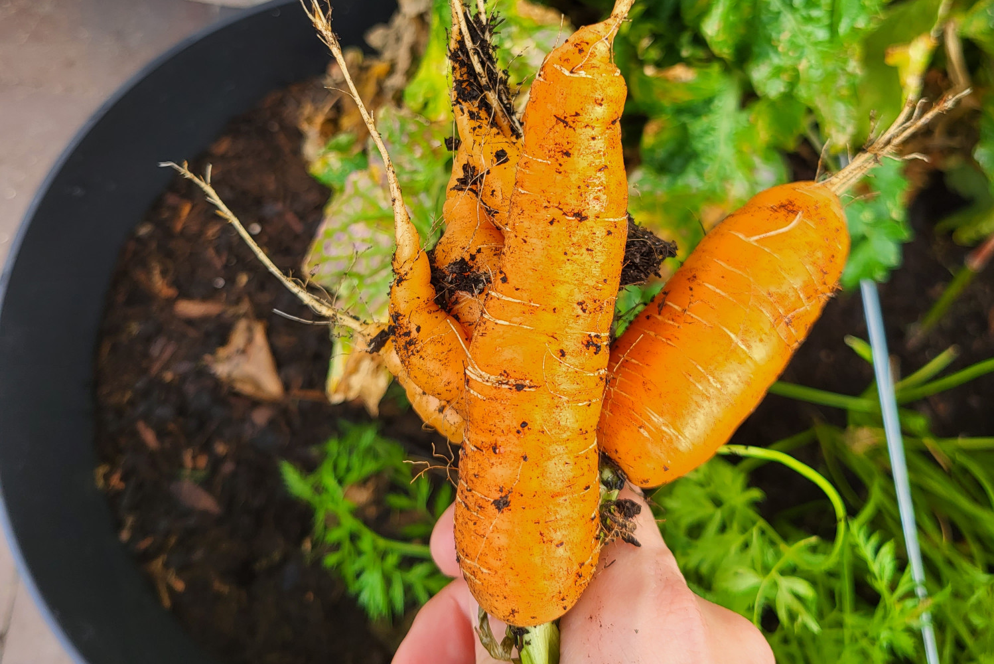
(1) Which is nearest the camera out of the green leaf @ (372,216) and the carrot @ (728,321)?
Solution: carrot
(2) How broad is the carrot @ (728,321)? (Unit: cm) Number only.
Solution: 2.8
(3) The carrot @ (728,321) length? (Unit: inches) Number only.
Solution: 3.9
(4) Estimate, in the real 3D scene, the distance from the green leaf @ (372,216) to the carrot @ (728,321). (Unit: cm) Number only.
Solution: 9.7
